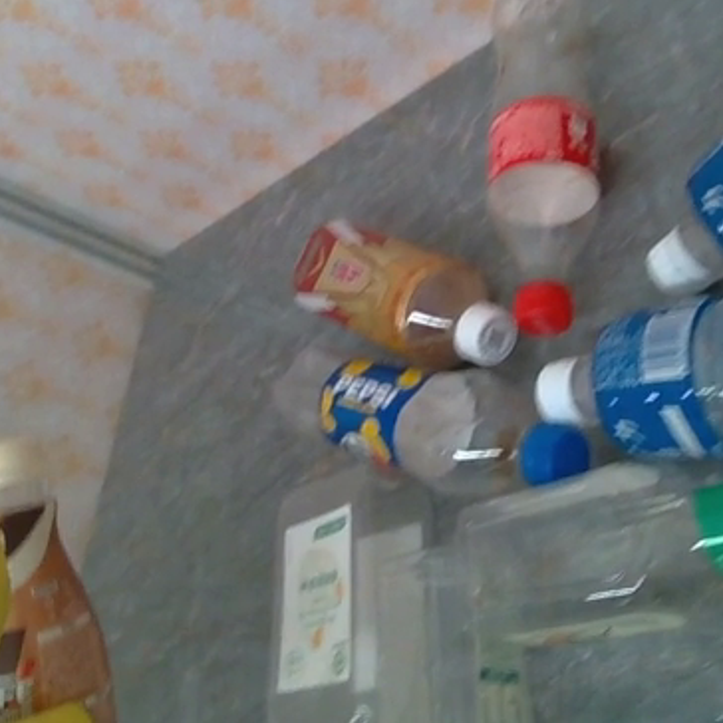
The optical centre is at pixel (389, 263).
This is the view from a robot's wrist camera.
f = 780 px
Measured from the gripper fingertips, where does the brown bottle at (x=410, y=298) sit? Use centimetres and the camera axes x right, y up, z forward, and give x, y, z.
=> (1.1, 1.5, 34.5)
